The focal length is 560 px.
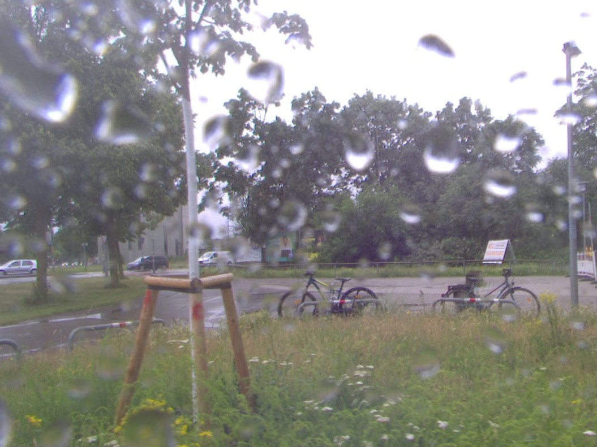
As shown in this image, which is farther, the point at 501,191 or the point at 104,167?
the point at 501,191

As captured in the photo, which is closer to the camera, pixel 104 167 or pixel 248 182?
pixel 104 167

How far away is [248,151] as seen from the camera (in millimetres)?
51401

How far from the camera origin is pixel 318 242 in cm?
4774

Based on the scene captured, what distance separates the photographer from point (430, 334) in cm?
676

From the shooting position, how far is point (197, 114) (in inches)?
150

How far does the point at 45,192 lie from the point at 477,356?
18107 millimetres

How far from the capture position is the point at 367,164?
66.8m

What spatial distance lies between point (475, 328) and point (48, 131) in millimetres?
16161

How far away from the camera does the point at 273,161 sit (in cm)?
5065

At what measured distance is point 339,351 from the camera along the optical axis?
6367 mm

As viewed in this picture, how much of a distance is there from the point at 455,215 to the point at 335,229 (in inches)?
382

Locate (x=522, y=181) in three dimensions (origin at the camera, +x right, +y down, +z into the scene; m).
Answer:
(16.89, -3.13, 40.27)

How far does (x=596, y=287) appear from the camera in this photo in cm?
1702

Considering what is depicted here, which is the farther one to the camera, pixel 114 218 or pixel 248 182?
pixel 248 182

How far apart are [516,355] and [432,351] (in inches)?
38.0

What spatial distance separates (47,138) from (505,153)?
38.8m

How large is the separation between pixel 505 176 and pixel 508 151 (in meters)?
2.89

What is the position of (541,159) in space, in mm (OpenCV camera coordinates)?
(19448, -5053, 42695)

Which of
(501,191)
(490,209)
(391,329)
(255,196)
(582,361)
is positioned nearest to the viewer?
(582,361)

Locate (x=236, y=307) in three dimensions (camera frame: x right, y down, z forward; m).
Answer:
(-0.41, 0.56, 3.90)

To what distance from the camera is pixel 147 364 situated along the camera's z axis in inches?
244

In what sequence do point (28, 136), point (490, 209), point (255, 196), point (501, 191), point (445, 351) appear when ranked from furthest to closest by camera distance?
point (255, 196) → point (490, 209) → point (501, 191) → point (28, 136) → point (445, 351)
